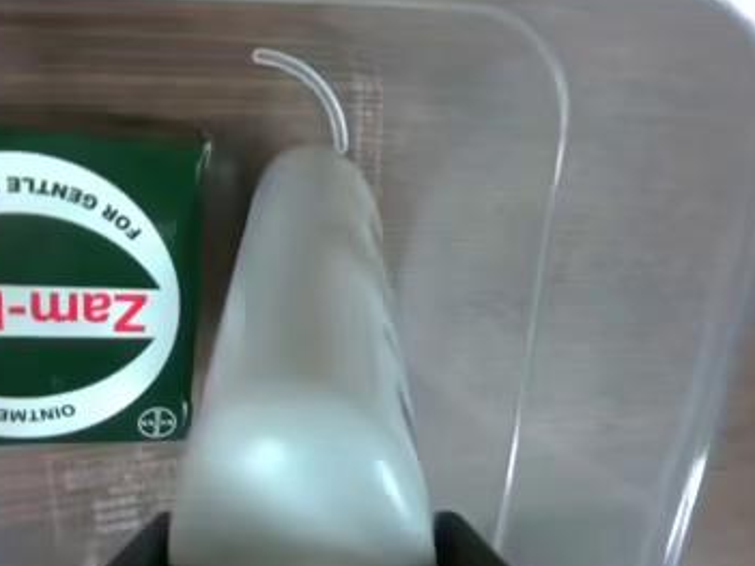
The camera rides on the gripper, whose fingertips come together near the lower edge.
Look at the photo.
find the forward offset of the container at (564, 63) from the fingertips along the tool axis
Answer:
4.6 inches
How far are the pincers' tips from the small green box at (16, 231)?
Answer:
2.9 inches
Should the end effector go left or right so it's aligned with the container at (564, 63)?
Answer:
right
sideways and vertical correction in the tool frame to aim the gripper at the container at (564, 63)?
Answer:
right by 2.5 inches, up by 1.9 inches
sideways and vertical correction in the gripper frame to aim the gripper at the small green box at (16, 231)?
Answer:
left by 2.0 inches, up by 1.2 inches
